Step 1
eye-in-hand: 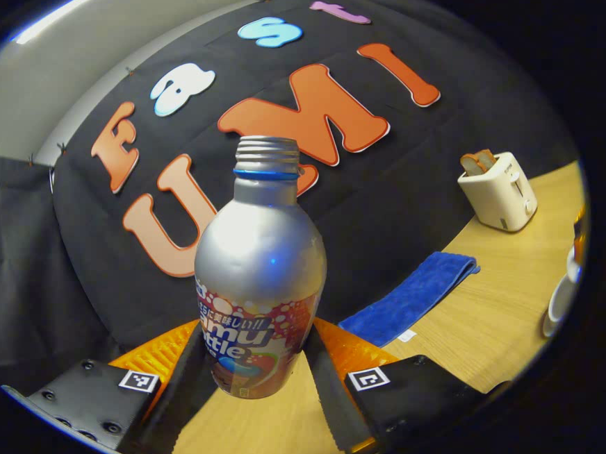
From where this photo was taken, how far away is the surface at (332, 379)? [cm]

7.5 cm.

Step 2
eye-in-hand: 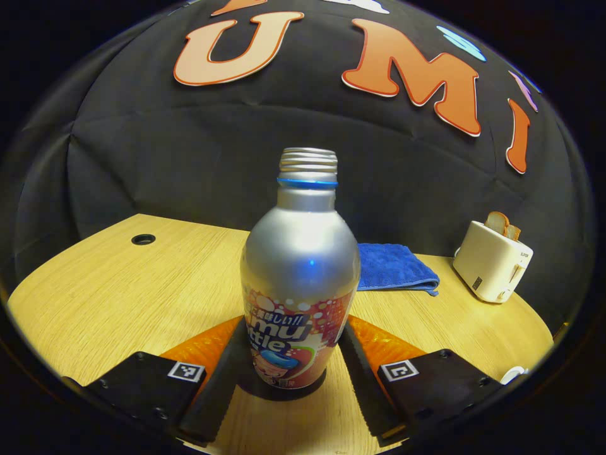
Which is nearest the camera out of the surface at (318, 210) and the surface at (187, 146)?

The surface at (318, 210).

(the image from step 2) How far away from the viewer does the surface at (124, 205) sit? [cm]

35.9 cm.

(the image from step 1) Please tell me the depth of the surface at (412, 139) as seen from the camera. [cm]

49.4 cm.

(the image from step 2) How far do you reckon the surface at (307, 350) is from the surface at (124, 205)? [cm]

54.5 cm.

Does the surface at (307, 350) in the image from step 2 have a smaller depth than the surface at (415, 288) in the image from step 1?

Yes.

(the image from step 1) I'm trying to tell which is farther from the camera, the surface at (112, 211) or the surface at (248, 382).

The surface at (112, 211).

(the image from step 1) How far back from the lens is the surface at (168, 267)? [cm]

48.5 cm.

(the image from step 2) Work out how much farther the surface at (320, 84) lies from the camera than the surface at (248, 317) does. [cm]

18.9 cm.

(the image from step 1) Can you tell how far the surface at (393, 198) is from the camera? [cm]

52.5 cm.

